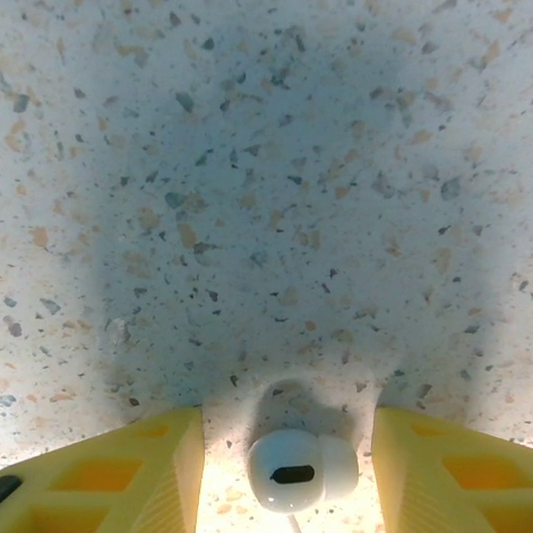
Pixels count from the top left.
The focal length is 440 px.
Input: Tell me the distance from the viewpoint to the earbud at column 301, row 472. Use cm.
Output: 8.2 cm
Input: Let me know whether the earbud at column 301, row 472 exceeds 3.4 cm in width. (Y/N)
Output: N
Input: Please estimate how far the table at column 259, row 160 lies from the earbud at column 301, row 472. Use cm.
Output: 5.7 cm
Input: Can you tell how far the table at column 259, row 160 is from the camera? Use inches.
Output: 2.8 in
